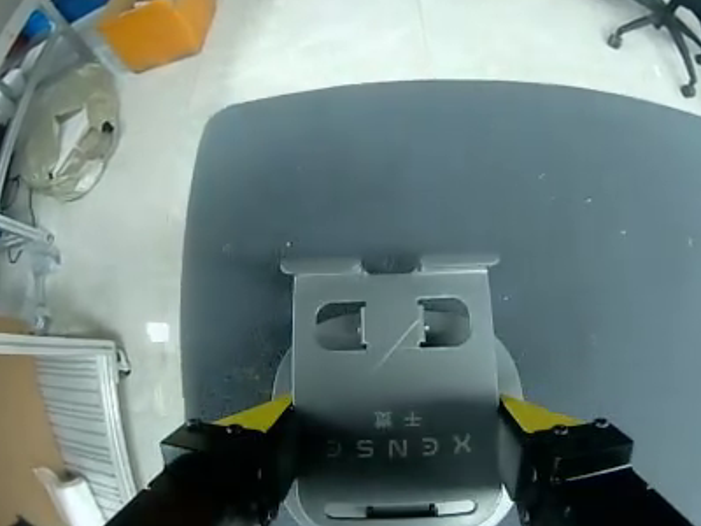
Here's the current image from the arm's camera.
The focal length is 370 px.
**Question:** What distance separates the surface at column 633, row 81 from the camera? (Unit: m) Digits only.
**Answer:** 0.981

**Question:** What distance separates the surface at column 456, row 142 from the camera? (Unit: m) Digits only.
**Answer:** 0.157

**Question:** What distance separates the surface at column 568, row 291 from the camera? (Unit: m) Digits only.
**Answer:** 0.138

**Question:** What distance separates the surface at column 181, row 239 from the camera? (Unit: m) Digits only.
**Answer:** 0.998

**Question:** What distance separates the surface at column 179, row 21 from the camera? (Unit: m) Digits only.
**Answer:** 0.988

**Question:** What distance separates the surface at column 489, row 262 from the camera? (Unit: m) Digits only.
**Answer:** 0.109

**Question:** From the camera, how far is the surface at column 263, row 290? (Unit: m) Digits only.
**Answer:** 0.151

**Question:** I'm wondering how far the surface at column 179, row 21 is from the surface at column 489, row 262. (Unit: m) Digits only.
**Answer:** 1.386

